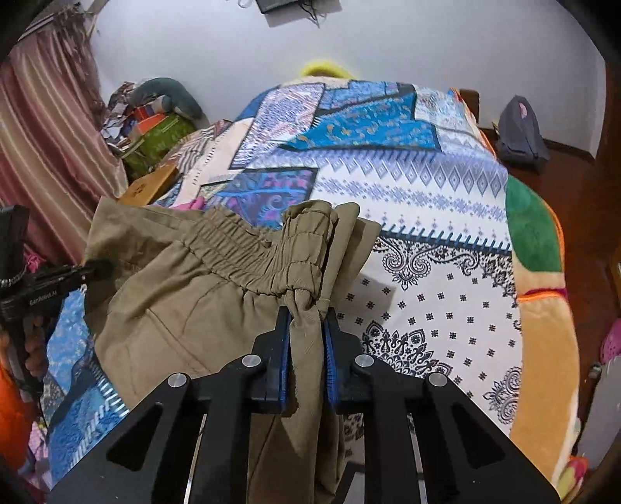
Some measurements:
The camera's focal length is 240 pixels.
Input: camera to the bed seen at [427, 201] distance pls
(in mm) A rough figure will do. Answer in JSON.
Output: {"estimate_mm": 229}
Input: camera to pixel [428, 199] distance pls
(in mm) A rough figure will do. Answer in JSON.
Output: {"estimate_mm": 229}
Input: camera to pixel [279, 403] distance pls
(in mm) A rough figure will do. Answer in JSON.
Output: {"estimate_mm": 63}
Input: camera to pixel [360, 74] distance pls
(in mm) A rough figure will do. Answer in JSON.
Output: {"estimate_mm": 1049}
